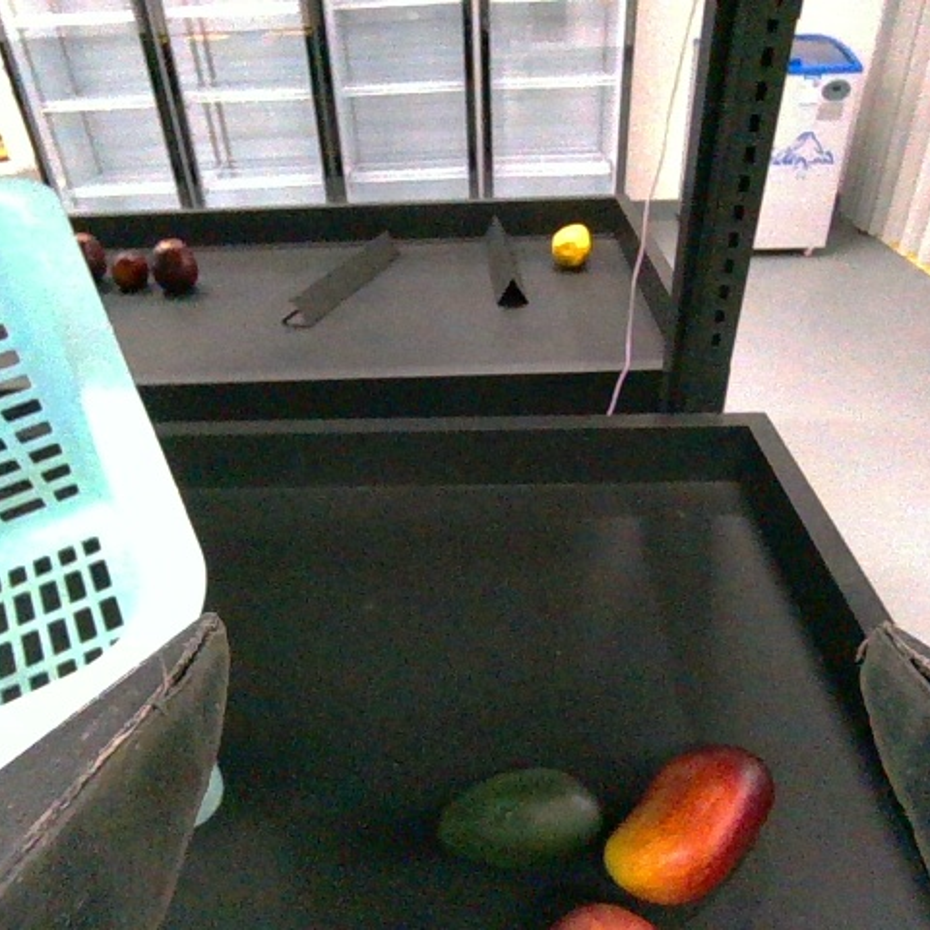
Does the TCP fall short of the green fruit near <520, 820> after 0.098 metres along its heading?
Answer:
Yes
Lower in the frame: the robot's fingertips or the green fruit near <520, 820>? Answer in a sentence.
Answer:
In the frame, the green fruit near <520, 820> appears lower than the robot's fingertips.
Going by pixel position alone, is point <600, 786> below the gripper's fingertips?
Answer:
Yes.
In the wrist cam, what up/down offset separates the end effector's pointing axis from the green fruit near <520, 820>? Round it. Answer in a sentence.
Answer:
Shift 0.34 metres down to line up.
